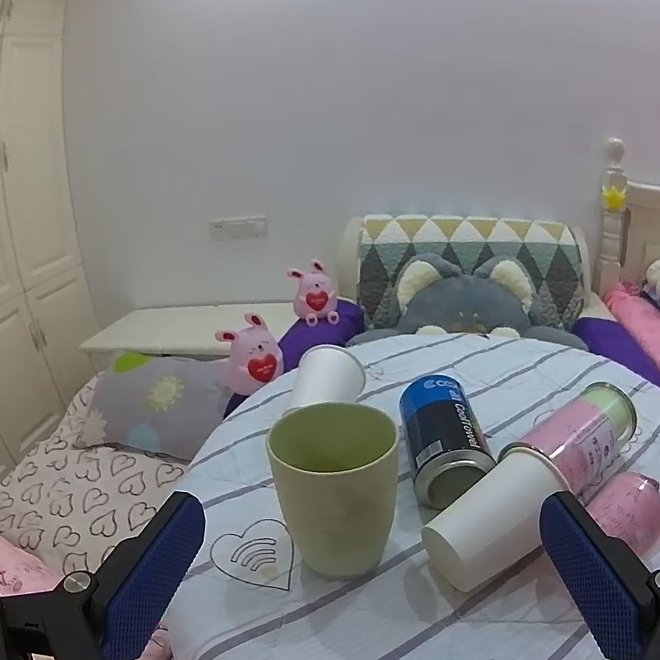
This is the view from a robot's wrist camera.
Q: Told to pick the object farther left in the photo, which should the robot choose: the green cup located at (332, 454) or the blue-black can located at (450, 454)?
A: The green cup.
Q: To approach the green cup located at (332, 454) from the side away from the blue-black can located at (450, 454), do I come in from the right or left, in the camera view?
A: Left.
